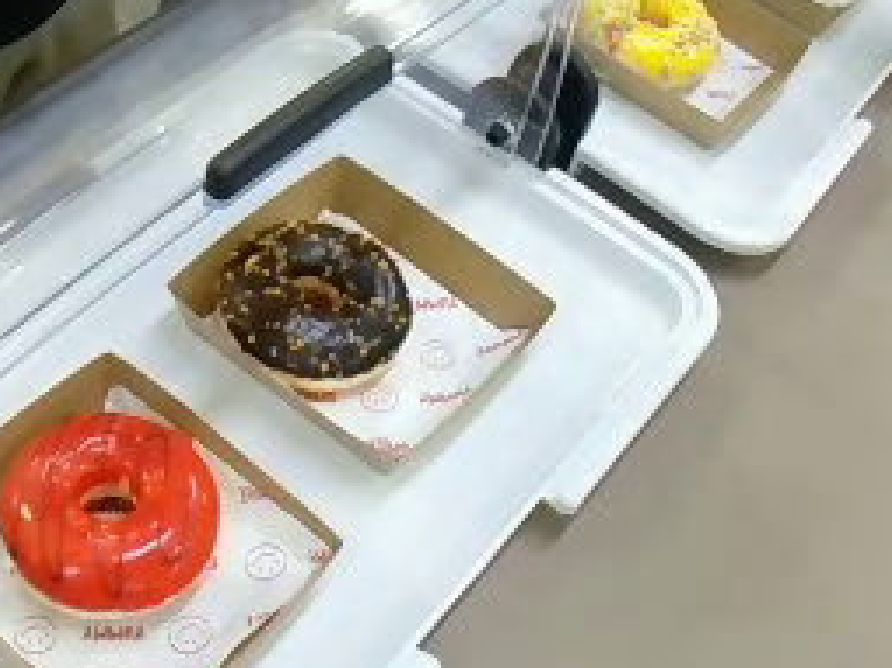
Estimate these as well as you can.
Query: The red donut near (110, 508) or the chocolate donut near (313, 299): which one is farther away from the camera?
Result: The chocolate donut
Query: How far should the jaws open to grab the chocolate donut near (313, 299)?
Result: 9.2 centimetres
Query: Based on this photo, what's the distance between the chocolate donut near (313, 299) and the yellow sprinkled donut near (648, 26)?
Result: 32.9 centimetres
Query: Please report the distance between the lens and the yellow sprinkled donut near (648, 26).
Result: 77.0 centimetres
